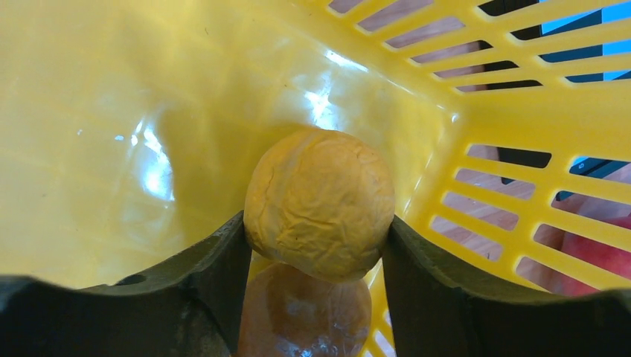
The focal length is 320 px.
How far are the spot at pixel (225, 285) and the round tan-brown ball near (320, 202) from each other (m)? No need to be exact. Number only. 0.04
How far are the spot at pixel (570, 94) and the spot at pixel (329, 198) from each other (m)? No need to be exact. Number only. 0.10
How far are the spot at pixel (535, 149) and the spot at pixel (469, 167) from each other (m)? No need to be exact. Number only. 0.03
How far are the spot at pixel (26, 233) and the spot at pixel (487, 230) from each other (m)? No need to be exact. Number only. 0.19
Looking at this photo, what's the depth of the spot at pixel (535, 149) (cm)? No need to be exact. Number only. 14
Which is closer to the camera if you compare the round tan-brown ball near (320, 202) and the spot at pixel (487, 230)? round tan-brown ball near (320, 202)
